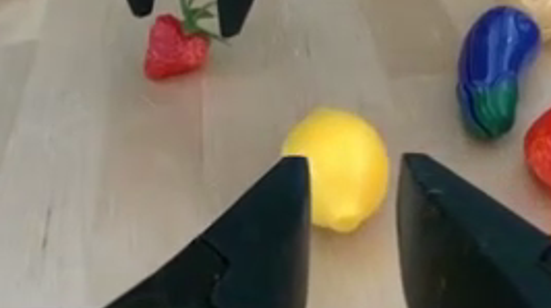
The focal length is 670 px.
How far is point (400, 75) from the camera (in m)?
0.341
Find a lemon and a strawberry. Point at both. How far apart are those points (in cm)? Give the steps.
Lemon: pixel (336, 139), depth ≈ 25.4 cm
Strawberry: pixel (179, 36), depth ≈ 34.3 cm
Gap in the image plane ≈ 8.7 cm
Depth gap = 34.3 - 25.4 = 8.9 cm
Distance = √(gap in the image plane² + depth gap²) = √(8.7² + 8.9²) = 12.4 cm
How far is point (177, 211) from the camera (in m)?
0.281
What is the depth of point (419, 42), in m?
0.363
